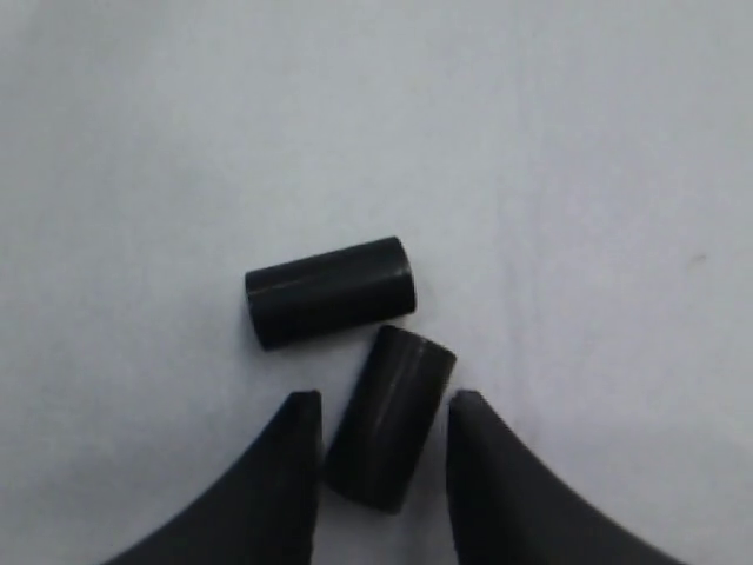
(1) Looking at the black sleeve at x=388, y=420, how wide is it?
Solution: approximately 0.018 meters
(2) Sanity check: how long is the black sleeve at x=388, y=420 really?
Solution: approximately 0.035 meters
